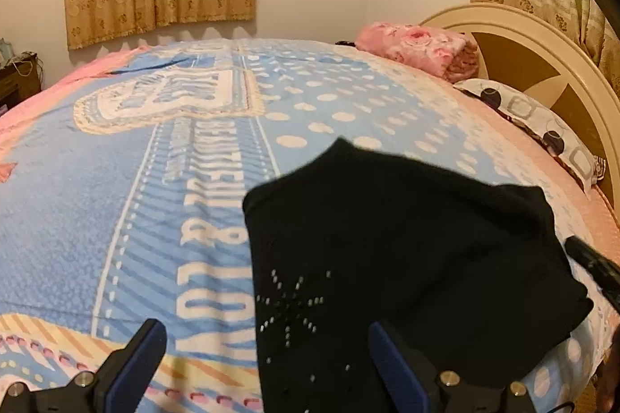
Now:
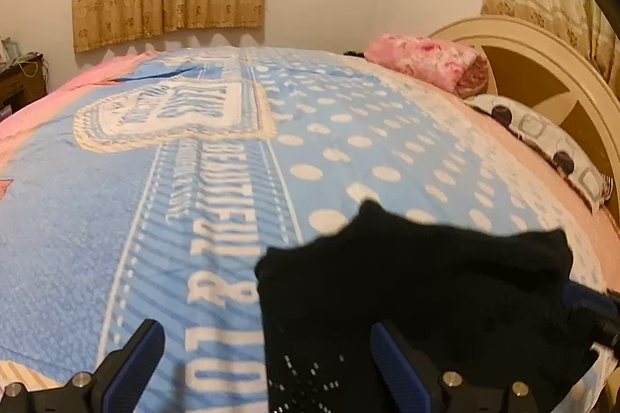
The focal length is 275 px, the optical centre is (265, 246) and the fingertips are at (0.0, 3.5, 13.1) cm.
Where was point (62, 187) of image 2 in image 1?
[65, 164]
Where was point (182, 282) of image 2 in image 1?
[176, 229]
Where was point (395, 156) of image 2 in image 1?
[377, 128]
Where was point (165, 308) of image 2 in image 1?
[160, 251]
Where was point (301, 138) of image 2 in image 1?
[287, 115]
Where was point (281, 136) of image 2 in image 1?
[269, 114]
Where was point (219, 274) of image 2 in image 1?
[209, 221]
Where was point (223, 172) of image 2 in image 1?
[214, 143]
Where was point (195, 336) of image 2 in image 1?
[186, 271]
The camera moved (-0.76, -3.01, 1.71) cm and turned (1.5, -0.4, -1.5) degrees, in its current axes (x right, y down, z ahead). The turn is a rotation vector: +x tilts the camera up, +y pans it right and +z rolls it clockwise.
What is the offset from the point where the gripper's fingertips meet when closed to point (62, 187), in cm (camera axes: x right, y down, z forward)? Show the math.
Same point in image 1: (65, 164)
Lens distortion: too large to triangulate
Depth ~ 22.5 cm
Right of the camera ~ -21.3 cm
Down from the camera ~ -6.2 cm
From the fingertips = (right, down, depth) - fingertips = (-21.3, -6.2, 22.5) - (0.0, 3.5, 13.1) = (-21.3, -9.7, 9.4) cm
Is that point where the fingertips would close? no
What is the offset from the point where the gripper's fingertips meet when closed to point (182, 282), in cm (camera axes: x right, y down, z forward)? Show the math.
Same point in image 1: (176, 229)
Lens distortion: small
Without the rotation = (176, 229) rotated by (-1.5, 0.4, 1.5) degrees = (179, 234)
Disparity in y = 234 - 282 = -48 px
Pixels from centre = 234 - 246 = -12 px
Depth = (focal length * move down - pixels from centre * move ahead) / disparity = (275 * (-3.01) - (-12) * 1.71) / (-48) = (-827.75 - (-20.52)) / (-48) = -807.23 / (-48) = 16.8 cm
Right of the camera ~ -5.2 cm
Down from the camera ~ 2.3 cm
From the fingertips = (right, down, depth) - fingertips = (-5.2, 2.3, 16.8) - (0.0, 3.5, 13.1) = (-5.2, -1.2, 3.7) cm
Is that point where the fingertips would close? no
